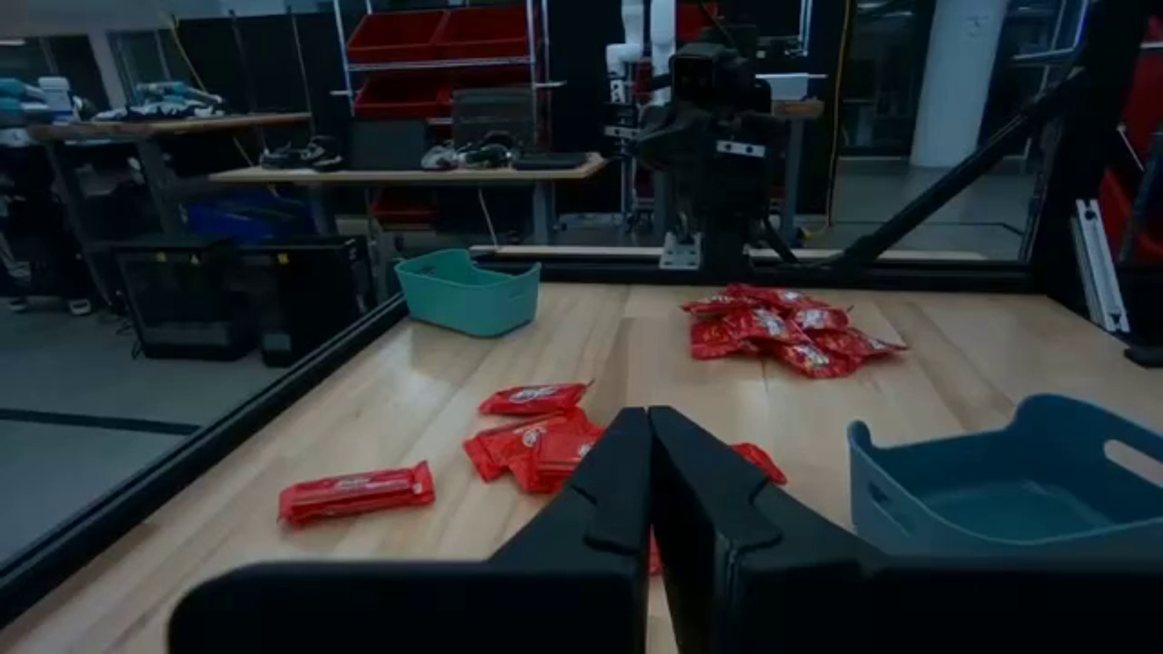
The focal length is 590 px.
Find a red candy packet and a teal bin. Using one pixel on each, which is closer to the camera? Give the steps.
Red candy packet: at (522, 400), depth ≈ 46.4 cm
Teal bin: at (475, 300), depth ≈ 59.9 cm
Depths: 46.4 < 59.9
Closer to the camera: red candy packet
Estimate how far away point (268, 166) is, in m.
2.847
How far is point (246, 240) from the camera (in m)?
2.541
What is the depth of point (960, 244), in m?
3.640
